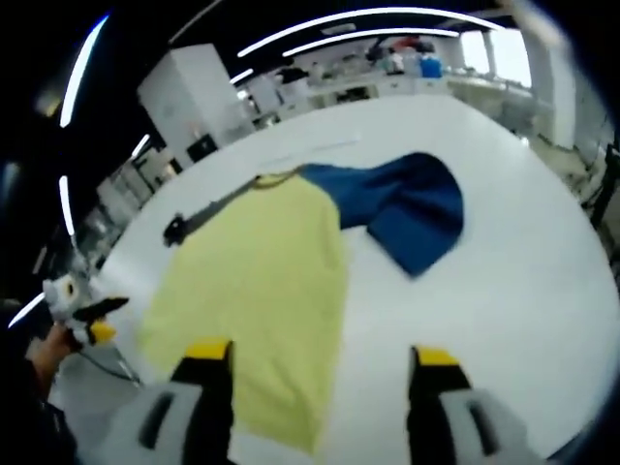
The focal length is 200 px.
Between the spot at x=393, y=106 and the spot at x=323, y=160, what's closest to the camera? the spot at x=323, y=160
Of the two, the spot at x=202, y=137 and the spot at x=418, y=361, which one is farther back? the spot at x=202, y=137
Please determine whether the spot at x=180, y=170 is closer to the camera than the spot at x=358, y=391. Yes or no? no
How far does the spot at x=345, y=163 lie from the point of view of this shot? 14.4 in
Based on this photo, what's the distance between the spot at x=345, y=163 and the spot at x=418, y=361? 14.3 in
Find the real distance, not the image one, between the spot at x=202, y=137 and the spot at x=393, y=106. 99.1 in
